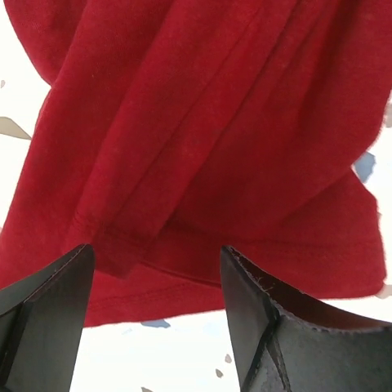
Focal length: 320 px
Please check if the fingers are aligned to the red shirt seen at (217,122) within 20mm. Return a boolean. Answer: false
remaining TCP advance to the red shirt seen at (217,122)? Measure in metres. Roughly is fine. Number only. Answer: 0.03
